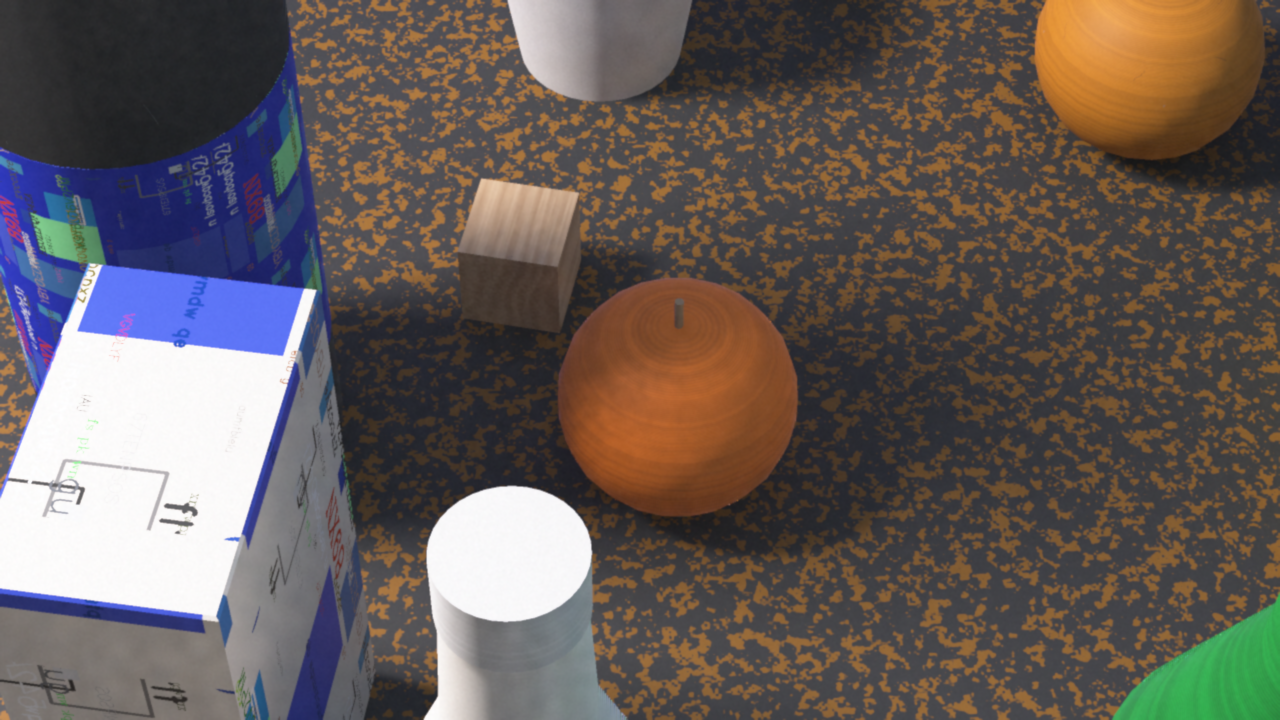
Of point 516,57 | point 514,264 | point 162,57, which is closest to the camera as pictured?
point 162,57

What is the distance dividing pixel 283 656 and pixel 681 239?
26.7 cm

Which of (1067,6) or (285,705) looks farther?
(1067,6)

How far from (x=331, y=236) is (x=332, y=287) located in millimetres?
22

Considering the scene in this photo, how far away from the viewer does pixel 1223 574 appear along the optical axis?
752mm

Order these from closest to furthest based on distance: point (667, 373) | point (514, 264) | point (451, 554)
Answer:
1. point (451, 554)
2. point (667, 373)
3. point (514, 264)

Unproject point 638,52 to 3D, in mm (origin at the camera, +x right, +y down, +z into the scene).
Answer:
(0, -101, 855)

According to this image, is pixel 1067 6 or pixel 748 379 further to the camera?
pixel 1067 6

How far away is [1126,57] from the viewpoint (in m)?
0.81

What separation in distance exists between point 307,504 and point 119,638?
0.07 metres

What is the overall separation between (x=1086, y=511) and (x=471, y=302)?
19.8 centimetres

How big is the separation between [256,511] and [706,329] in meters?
0.20

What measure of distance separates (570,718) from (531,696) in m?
0.01

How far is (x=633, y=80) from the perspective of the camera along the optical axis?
868 millimetres

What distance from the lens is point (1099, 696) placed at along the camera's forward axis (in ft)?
2.38

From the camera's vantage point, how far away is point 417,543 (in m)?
0.76

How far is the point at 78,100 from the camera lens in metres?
0.62

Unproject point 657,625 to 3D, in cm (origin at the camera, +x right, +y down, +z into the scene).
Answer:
(0.5, 7.5, 74.0)

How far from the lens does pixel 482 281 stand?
0.80 metres

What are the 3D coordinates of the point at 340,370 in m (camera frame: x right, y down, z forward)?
(-0.092, 0.003, 0.800)

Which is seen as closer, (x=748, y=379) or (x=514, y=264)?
(x=748, y=379)

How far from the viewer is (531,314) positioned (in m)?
0.81

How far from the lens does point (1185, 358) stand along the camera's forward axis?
0.80 metres
